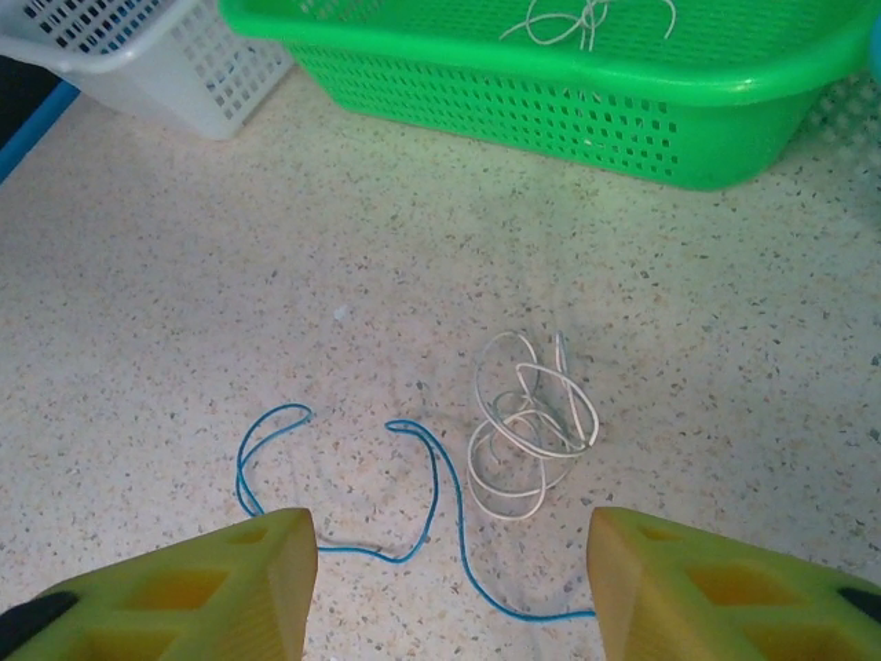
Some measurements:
(1) Suppose the white basket at pixel (160,61) gets bumped rightward in the photo. Does that move it toward the centre?
Solution: Yes
(2) Does a leftward nudge carry the white basket at pixel (160,61) away from the centre or toward the centre of the image?
Solution: Away from the centre
